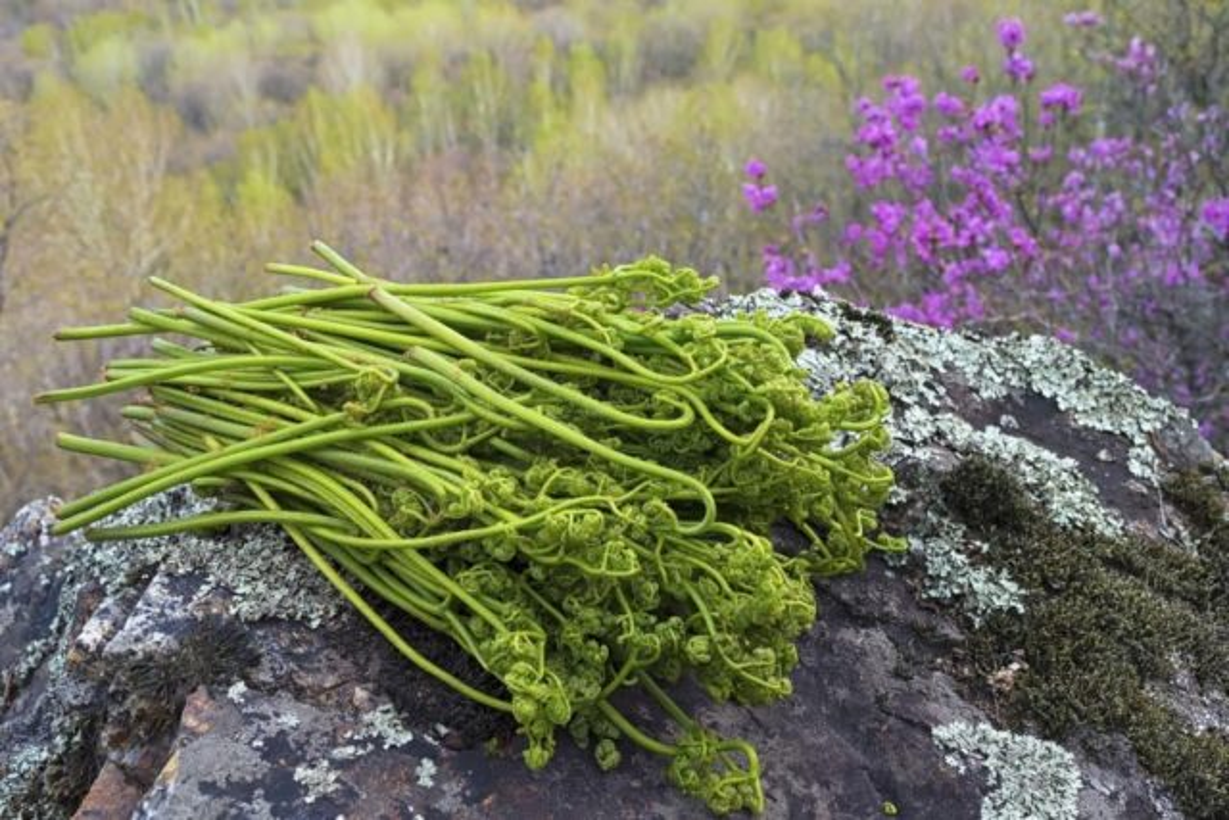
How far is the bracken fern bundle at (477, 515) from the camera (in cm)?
88.4
